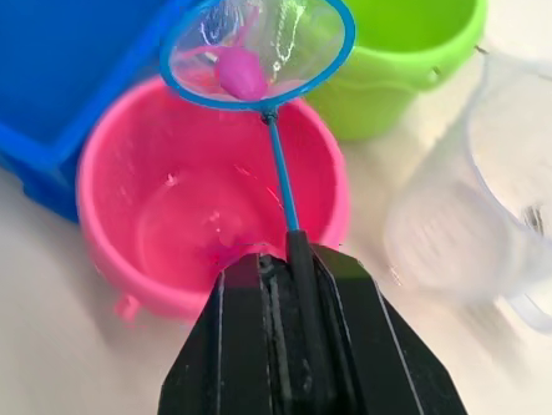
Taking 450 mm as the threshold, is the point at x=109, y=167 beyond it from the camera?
no
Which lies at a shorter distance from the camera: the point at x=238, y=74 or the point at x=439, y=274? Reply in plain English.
That would be the point at x=238, y=74.
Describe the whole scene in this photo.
A black gripper holds a thin blue handle with a blue-rimmed round net at its end, and a small pink-purple object is in the net. Below and around it on a pale surface are a pink bucket, a green bucket, a clear plastic container and a blue container.
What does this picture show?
It shows a black gripper holding a small blue net with a pink-purple object in it, above several colourful plastic containers.
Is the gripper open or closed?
Closed on the net's handle
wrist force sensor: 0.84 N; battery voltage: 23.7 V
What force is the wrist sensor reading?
The wrist force sensor reads 0.84 N.
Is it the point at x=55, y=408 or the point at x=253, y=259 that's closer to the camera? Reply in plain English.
The point at x=253, y=259 is closest.
